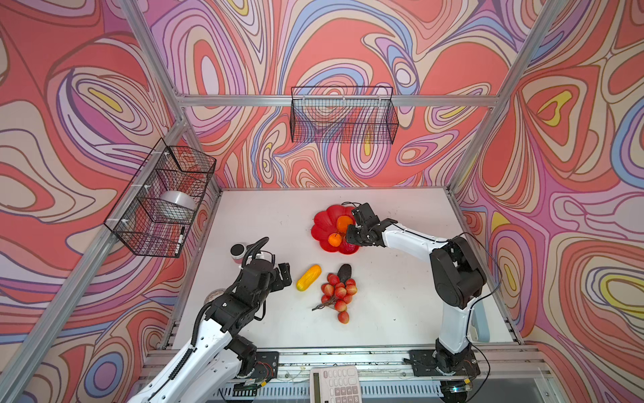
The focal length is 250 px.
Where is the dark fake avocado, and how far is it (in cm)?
(344, 271), 90.9 cm
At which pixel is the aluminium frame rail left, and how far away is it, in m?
(179, 132), 0.898 m
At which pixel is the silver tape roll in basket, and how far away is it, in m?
(174, 205), 0.712 m
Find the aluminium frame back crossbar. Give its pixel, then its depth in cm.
(182, 101), 90.8 cm
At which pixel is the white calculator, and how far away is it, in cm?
(337, 382), 70.1 cm
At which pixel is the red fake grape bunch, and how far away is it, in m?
(335, 294), 0.809 m
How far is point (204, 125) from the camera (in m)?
1.01
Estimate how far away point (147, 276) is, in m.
0.79
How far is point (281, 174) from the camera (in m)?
1.22
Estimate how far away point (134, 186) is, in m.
0.71
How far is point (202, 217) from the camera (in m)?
1.13
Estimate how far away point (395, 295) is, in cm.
89.4
